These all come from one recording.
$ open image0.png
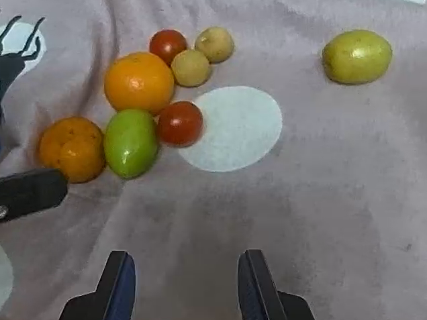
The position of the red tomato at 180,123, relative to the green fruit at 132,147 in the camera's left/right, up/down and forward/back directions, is 2.7 cm right, 1.4 cm up and 0.9 cm forward.
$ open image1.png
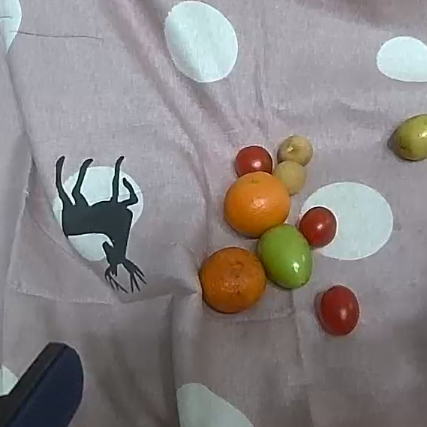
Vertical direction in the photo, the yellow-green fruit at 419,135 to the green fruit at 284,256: down.
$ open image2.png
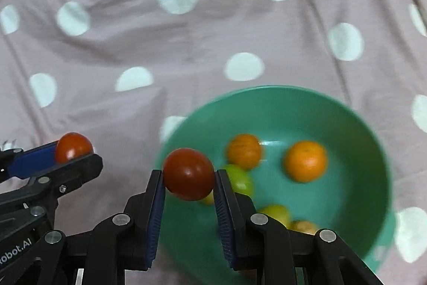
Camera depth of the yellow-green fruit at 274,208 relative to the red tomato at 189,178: farther.
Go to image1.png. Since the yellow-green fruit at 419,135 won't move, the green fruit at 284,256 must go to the right in the image to meet it.
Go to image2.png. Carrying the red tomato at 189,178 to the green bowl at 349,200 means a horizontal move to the right in the frame.
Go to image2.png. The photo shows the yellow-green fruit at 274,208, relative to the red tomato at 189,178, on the right.
